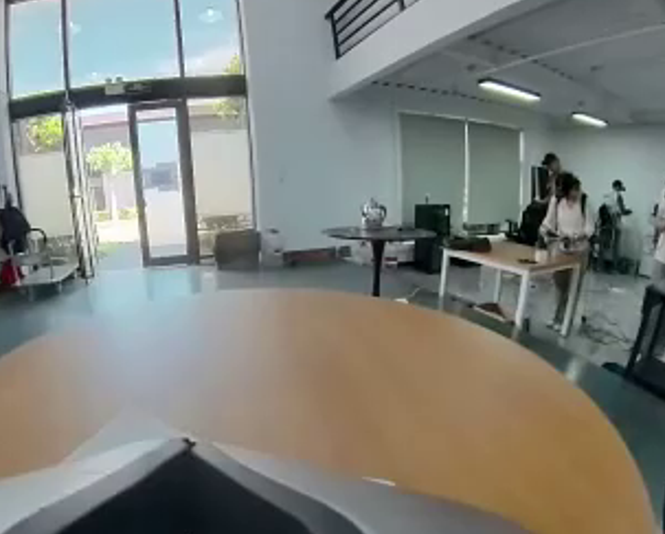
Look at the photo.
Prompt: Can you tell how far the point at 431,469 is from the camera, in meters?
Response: 0.31 m.

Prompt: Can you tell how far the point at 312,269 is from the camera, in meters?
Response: 4.19 m.

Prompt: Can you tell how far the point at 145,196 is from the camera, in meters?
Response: 3.68 m.

